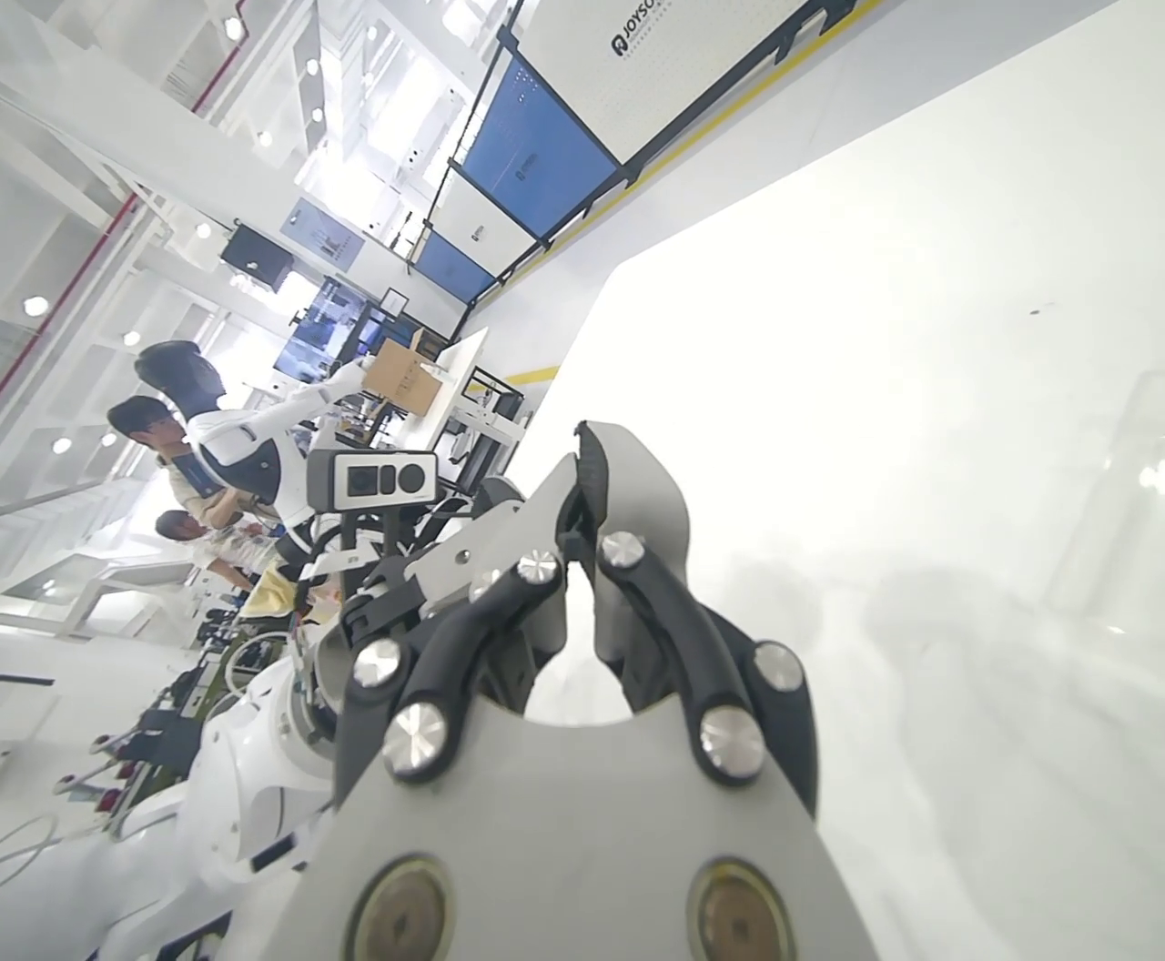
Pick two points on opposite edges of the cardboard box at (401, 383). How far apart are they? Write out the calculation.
Real size ≈ 22.4 cm
Opposite edges: (392, 402), (417, 353)
Size in the image = √((417 − 392)² + (402 − 353)²) = 55 px
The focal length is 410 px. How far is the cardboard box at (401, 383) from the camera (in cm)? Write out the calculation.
Distance = focal length × real size ÷ size in the image = 410 × 22.4 ÷ 55 = 167.0 cm
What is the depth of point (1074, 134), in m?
0.233
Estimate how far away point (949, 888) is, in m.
0.150
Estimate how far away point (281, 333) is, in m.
4.498
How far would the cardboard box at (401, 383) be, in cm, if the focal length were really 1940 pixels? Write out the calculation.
Distance = focal length × real size ÷ size in the image = 1940 × 22.4 ÷ 55 = 790.1 cm
